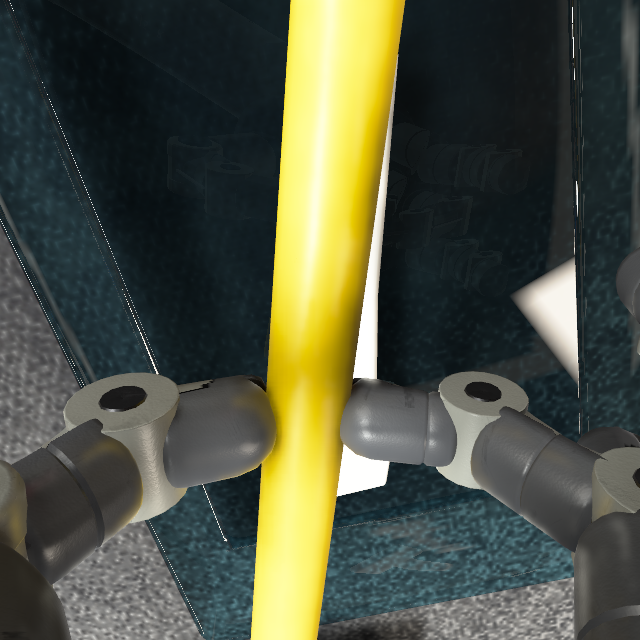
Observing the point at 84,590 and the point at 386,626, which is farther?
the point at 386,626

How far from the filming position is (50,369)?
0.266 metres

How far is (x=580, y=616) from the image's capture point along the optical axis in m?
0.085

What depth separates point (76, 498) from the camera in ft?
0.336

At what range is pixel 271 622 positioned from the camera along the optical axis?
0.160 meters

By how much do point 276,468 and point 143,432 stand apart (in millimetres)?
38

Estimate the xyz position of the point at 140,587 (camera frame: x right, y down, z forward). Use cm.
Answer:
(-11.1, 16.6, 33.0)

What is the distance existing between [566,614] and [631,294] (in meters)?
0.311

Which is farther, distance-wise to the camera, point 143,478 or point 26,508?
point 143,478

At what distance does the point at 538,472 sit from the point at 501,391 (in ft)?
0.082

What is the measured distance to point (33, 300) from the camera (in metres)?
0.250

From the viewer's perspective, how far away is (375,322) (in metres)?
0.236

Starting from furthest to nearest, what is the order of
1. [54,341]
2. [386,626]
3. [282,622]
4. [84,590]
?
[386,626] → [84,590] → [54,341] → [282,622]

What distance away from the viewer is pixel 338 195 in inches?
4.22

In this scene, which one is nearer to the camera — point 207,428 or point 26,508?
point 26,508

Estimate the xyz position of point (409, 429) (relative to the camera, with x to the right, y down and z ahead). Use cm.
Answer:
(2.1, 2.6, 12.7)

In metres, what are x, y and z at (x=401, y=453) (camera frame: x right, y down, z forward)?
(0.020, 0.033, 0.130)

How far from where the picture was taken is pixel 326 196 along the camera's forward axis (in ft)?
0.351

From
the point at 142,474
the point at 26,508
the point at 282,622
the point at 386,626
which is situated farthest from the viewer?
the point at 386,626

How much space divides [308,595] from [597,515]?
90 mm

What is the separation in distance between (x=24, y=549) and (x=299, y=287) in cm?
7.1

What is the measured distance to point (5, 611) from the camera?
74 millimetres

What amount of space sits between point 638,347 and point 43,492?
0.135m
